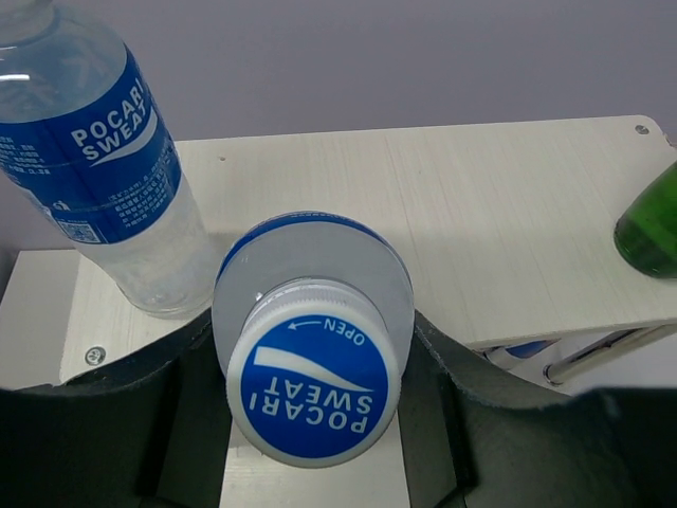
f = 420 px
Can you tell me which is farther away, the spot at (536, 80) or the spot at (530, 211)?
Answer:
the spot at (536, 80)
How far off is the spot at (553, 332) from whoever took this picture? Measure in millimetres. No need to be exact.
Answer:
279 millimeters
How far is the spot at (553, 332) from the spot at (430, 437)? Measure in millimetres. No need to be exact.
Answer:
232 millimeters
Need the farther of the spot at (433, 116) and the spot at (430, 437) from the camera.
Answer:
the spot at (433, 116)
